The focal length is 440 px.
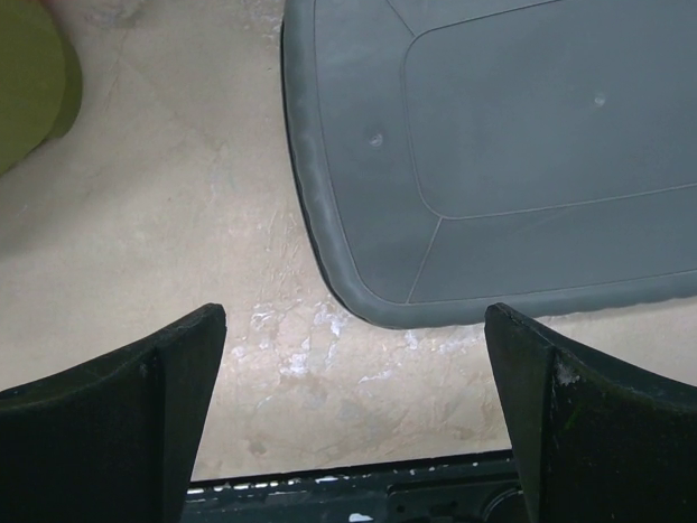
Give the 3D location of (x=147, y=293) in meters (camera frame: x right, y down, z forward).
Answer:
(-0.153, 0.025, 0.335)

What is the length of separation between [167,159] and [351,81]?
15.6 cm

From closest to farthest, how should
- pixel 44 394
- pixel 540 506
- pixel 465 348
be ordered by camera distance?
pixel 44 394
pixel 540 506
pixel 465 348

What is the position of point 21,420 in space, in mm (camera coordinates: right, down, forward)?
(-45, 22, 61)

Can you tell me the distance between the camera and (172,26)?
0.303m

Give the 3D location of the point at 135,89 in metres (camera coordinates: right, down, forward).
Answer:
(-0.151, -0.122, 0.313)

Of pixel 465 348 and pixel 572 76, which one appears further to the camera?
pixel 465 348

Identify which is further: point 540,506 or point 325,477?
point 325,477

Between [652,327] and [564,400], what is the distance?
0.266 m

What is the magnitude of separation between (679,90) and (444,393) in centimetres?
23.4

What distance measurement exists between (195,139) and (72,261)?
0.449 feet

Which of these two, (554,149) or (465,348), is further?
(465,348)

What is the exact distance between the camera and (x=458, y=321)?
25.5 cm

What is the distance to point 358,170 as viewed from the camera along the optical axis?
244mm

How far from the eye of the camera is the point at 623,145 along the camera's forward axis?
22.6 cm

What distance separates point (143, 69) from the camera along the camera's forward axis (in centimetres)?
31.0

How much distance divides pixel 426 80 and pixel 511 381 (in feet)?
0.558

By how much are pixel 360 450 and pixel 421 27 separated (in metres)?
0.291

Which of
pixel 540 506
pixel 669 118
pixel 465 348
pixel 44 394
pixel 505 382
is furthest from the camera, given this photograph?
pixel 465 348

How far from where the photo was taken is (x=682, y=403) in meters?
0.064

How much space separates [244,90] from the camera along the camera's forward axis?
11.98 inches

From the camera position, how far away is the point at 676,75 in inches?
8.60

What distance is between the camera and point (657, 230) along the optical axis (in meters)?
0.230
